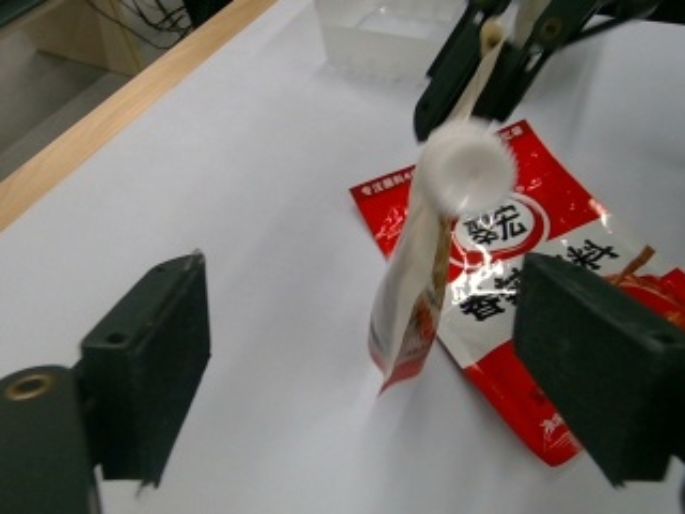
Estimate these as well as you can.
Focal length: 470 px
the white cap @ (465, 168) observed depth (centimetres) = 11.3
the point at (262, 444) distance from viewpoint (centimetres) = 26.0
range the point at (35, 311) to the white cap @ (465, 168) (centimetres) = 33.3
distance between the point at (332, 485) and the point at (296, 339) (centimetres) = 8.9
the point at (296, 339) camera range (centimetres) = 29.8
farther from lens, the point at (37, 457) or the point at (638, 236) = point at (638, 236)
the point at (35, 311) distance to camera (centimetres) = 32.2
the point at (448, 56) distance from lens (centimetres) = 15.8
